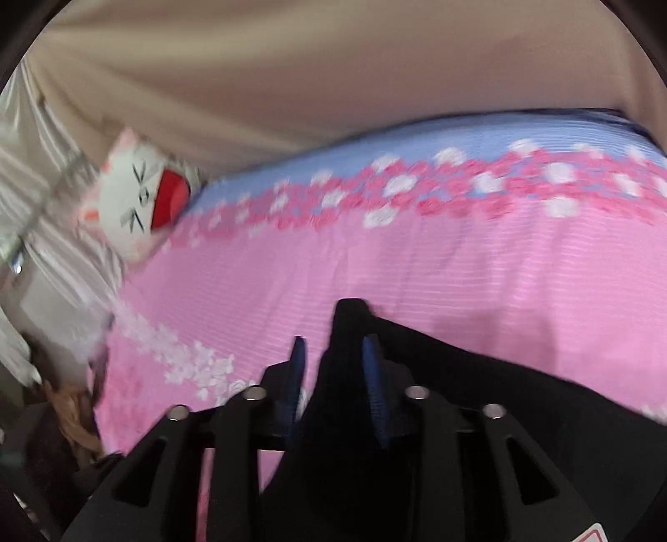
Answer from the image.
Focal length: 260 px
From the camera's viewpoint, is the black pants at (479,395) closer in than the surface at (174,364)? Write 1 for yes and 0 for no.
1
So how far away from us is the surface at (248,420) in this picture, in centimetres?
6.5
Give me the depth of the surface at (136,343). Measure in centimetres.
36.7
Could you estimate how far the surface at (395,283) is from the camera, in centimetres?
19.7
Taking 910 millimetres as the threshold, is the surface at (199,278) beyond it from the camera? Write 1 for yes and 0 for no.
0
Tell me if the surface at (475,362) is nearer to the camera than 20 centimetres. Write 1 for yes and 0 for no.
1
